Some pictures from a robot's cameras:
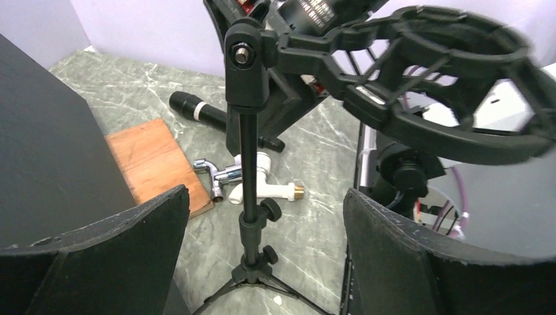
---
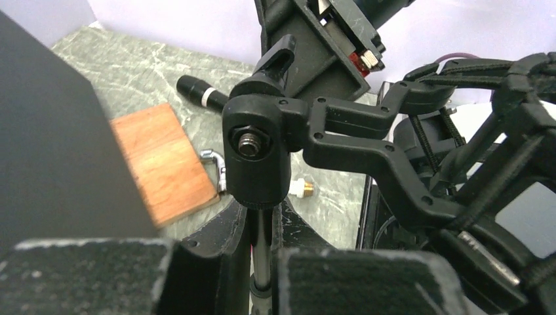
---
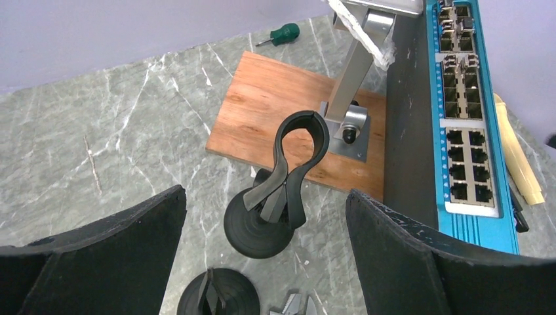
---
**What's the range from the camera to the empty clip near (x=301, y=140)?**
Depth: 19.5 inches.

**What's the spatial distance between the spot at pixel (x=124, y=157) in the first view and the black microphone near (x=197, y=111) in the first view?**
Just about 5.6 inches.

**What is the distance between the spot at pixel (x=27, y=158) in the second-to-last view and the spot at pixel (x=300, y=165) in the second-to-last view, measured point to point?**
The distance is about 12.9 inches.

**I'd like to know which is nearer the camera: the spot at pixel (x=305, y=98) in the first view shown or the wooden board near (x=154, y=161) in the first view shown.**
The spot at pixel (x=305, y=98) in the first view shown is nearer the lens.

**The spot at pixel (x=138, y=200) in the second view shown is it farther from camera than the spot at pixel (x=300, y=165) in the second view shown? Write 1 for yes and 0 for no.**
0

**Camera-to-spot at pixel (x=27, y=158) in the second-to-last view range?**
9.0 inches from the camera.

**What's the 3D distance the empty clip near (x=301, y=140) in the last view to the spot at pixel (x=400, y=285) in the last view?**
16.5 inches

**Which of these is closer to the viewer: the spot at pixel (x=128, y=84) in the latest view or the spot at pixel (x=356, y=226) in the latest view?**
It's the spot at pixel (x=356, y=226) in the latest view.

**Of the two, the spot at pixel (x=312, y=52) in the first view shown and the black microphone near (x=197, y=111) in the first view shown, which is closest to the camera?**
The spot at pixel (x=312, y=52) in the first view shown is nearer.

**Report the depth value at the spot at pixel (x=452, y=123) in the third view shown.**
The spot at pixel (x=452, y=123) in the third view shown sits about 8.3 inches away.

